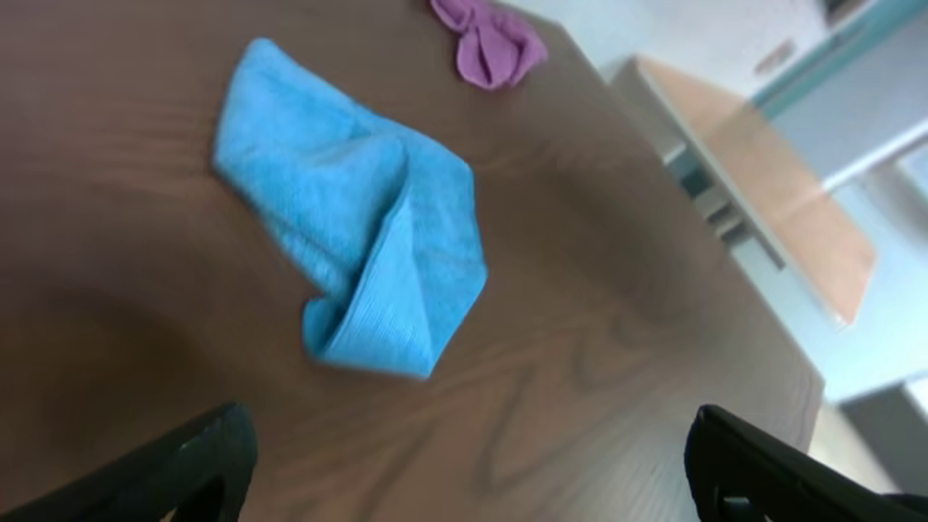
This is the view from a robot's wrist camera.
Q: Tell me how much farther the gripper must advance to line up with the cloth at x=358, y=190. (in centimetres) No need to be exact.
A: Roughly 22 centimetres.
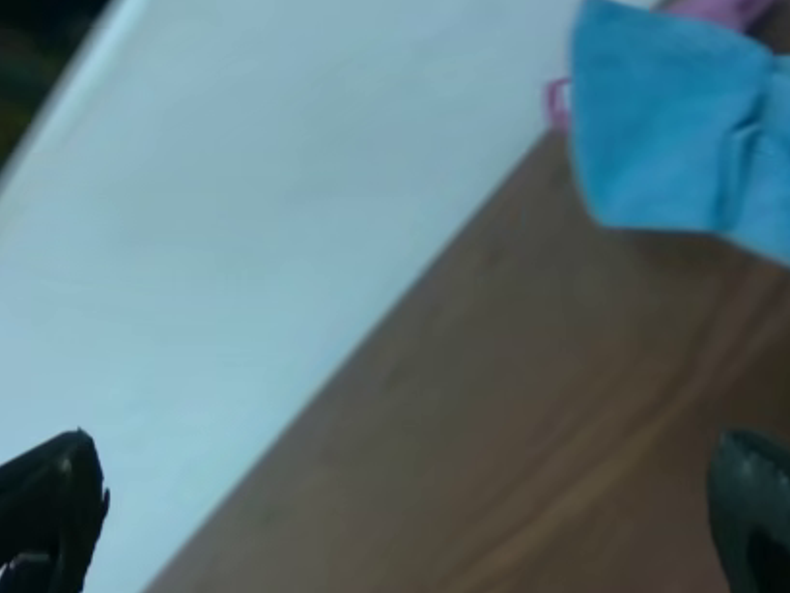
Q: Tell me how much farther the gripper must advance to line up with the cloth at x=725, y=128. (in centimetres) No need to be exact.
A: Roughly 27 centimetres.
